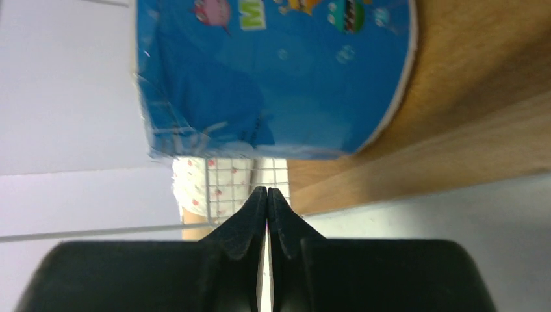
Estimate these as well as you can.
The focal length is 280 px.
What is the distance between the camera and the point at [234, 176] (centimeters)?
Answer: 36.9 cm
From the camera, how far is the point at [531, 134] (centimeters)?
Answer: 7.7 cm
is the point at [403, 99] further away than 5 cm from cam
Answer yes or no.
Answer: yes
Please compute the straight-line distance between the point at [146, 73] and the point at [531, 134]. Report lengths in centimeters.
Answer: 11.2 cm
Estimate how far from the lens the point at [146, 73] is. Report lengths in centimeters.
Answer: 8.4 cm
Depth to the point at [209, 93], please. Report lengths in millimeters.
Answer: 94 mm
